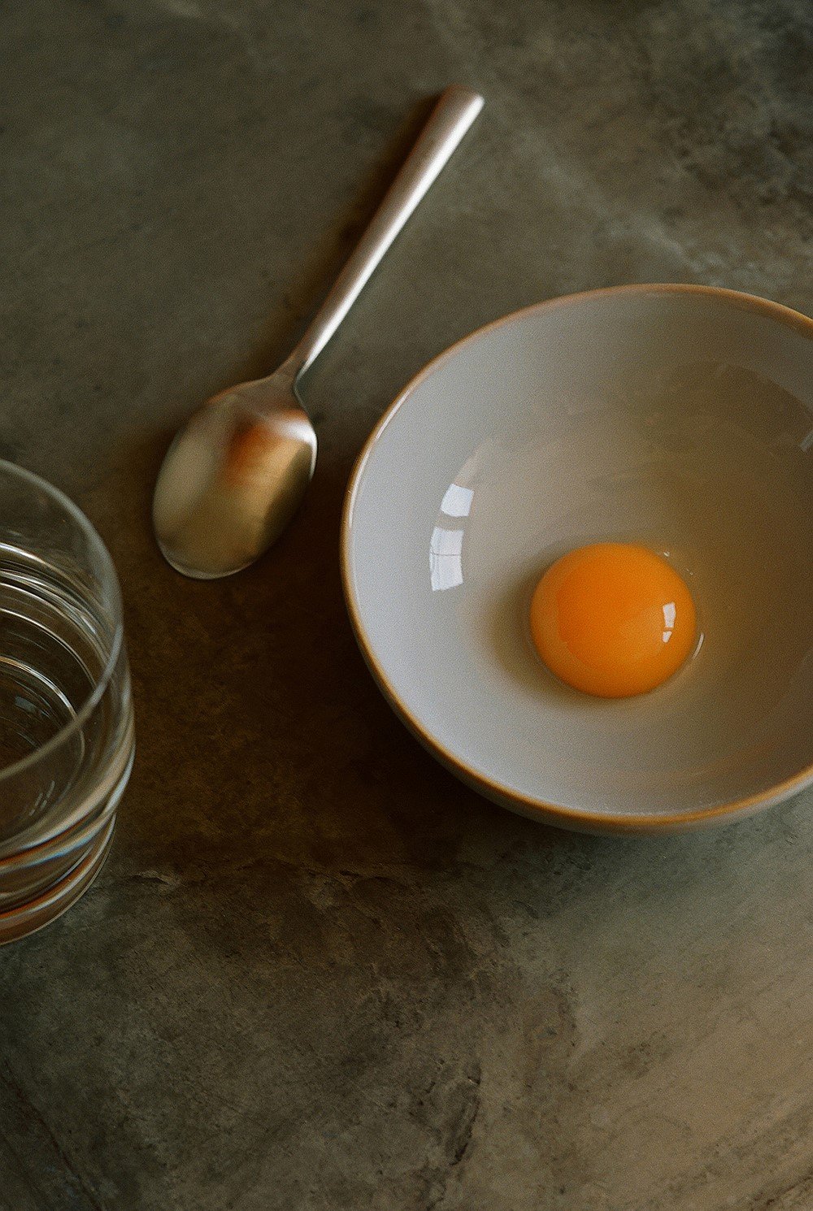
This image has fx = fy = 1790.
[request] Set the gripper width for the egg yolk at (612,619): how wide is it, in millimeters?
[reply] 38mm
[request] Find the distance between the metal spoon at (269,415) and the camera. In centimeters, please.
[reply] 43.5cm
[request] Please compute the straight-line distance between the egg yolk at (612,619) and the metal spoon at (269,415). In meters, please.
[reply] 0.097m
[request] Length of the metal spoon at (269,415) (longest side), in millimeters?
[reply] 135mm
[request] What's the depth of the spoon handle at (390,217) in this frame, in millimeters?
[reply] 462mm
